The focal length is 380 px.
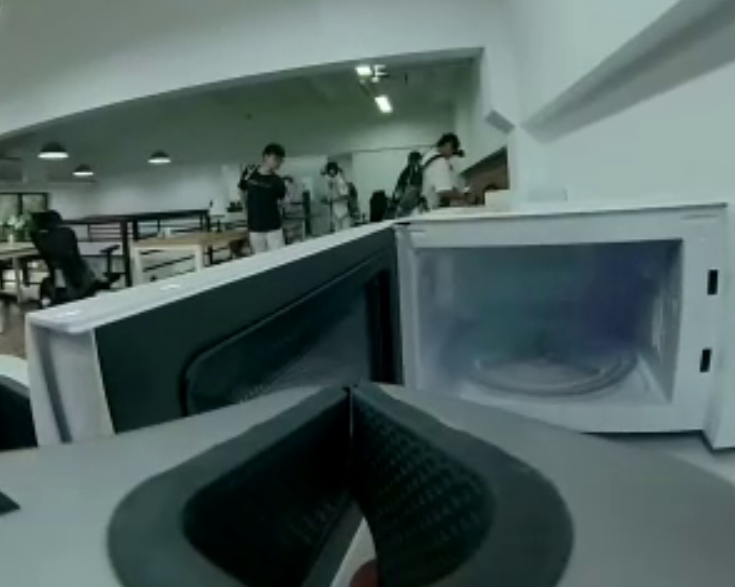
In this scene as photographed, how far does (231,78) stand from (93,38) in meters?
1.83

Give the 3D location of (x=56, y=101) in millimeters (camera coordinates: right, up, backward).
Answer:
(-3372, 1870, -2973)

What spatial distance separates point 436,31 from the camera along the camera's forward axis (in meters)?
2.32

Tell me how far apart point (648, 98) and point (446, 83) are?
3.65 metres

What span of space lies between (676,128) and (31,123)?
17.917 ft

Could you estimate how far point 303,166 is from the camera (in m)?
4.58

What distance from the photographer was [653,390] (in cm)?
37.8

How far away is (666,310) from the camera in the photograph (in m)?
0.35

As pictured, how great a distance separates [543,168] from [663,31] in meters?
1.68

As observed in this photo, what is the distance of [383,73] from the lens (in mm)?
4126

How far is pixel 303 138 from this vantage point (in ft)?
14.03

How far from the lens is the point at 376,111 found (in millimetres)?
4376

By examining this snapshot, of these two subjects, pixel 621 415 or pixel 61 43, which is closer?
pixel 621 415

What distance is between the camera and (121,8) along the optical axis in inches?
102.51

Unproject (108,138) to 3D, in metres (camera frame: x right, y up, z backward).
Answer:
(-3.445, 1.885, -4.090)

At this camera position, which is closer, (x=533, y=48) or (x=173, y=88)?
(x=533, y=48)

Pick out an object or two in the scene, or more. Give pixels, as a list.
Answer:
- microwave (636,315)

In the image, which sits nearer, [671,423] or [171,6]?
[671,423]
